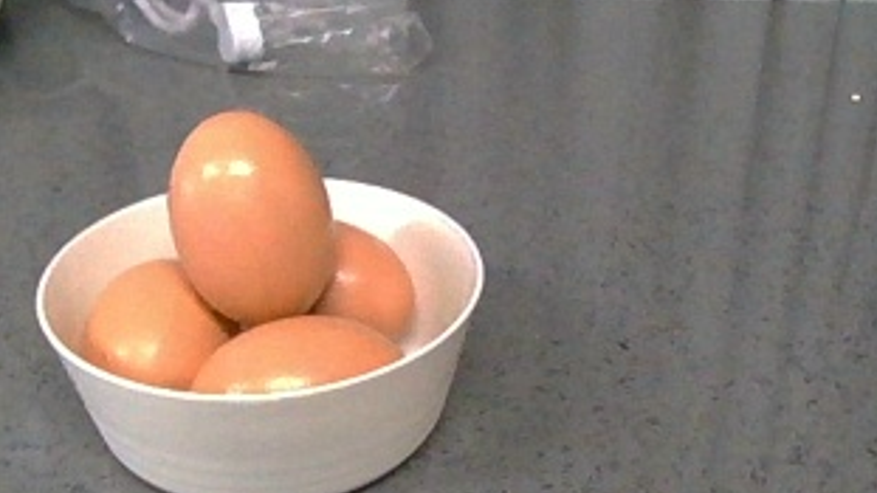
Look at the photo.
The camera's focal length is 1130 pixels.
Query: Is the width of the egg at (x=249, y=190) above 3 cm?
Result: Yes
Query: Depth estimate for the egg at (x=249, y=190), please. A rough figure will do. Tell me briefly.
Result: 29 cm or so.
